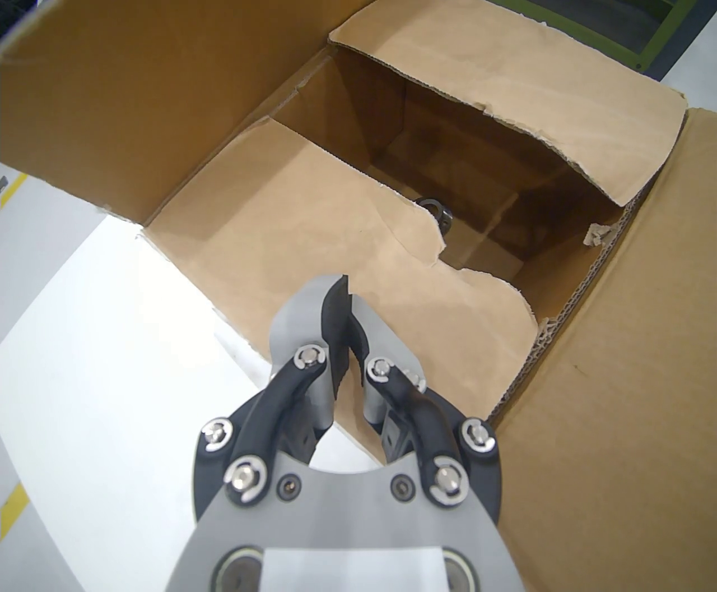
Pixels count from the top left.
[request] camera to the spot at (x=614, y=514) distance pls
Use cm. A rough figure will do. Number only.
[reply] 9
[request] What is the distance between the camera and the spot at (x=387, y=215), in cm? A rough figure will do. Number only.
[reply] 16
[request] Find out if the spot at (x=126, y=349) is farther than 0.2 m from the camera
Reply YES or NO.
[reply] YES
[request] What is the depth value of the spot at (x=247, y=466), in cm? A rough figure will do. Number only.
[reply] 6
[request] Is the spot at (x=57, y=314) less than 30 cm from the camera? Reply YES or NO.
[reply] NO
